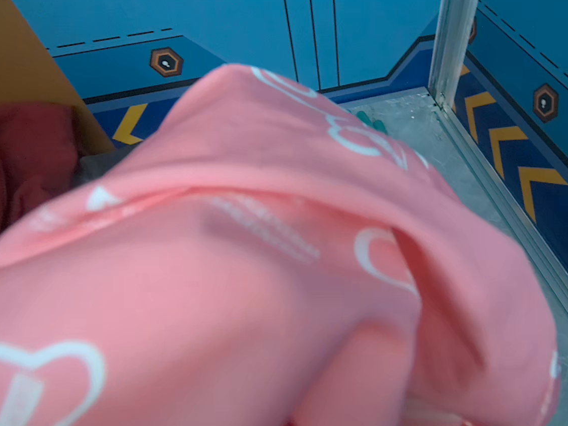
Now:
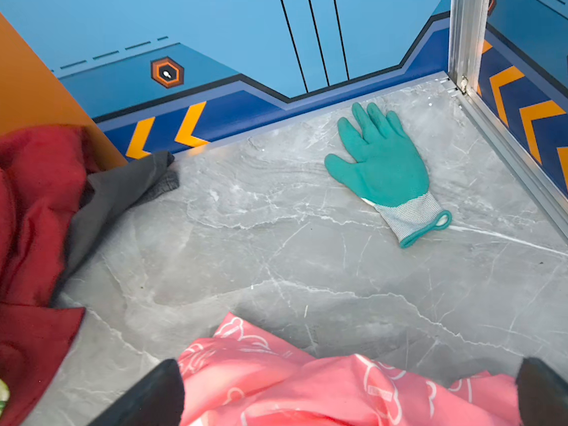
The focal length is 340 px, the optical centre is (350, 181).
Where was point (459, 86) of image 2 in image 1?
[437, 102]
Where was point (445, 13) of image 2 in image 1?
[431, 36]
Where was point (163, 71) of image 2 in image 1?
[162, 60]
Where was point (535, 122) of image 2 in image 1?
[501, 143]
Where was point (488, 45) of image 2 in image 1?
[466, 69]
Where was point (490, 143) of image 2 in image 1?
[463, 157]
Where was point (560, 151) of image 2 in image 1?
[521, 170]
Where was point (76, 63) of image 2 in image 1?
[74, 44]
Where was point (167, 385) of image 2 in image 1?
on the gripper
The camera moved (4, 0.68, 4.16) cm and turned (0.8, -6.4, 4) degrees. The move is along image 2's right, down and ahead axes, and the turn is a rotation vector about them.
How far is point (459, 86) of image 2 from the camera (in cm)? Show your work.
In image 1: (437, 102)
Lens distortion: small, but non-square pixels can throw off triangulation
Depth by eye: about 57.9 cm
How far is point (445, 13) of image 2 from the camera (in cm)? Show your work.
In image 1: (431, 36)
Lens distortion: small, but non-square pixels can throw off triangulation
Depth by eye: about 54.2 cm
